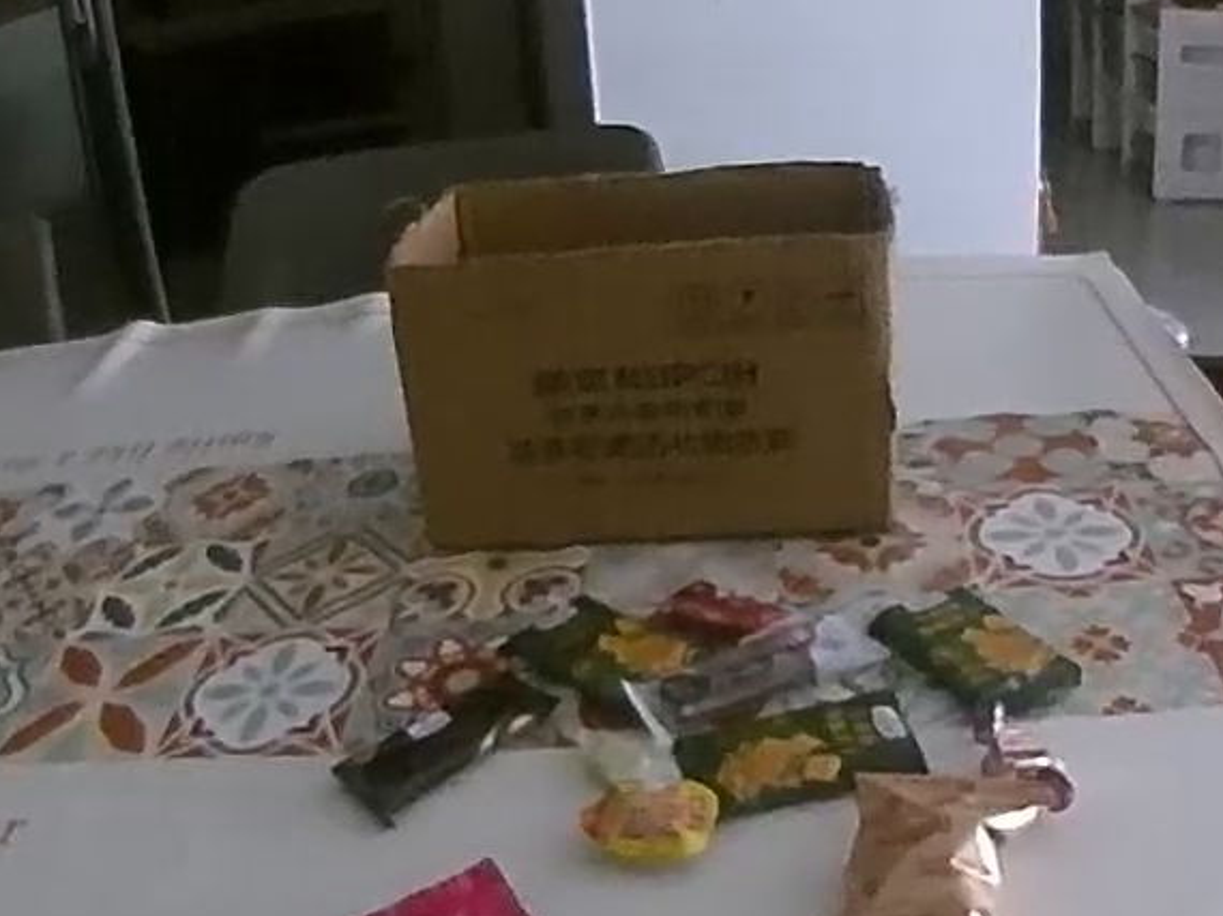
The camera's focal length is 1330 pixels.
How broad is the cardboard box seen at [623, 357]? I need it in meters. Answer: 0.226
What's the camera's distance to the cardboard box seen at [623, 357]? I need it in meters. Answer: 0.584
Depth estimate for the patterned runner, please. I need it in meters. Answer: 0.613
